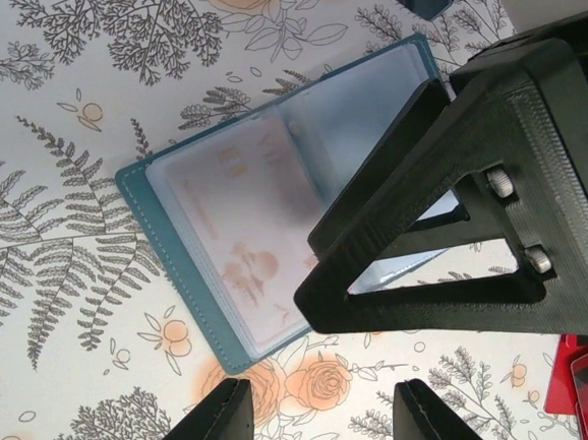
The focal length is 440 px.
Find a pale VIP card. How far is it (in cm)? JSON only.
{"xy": [238, 180], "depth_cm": 18.8}
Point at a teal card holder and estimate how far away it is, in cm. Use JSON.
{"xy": [338, 112], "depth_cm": 20.3}
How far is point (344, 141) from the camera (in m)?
0.201
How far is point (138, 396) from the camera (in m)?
0.197
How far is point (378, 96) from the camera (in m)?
0.209
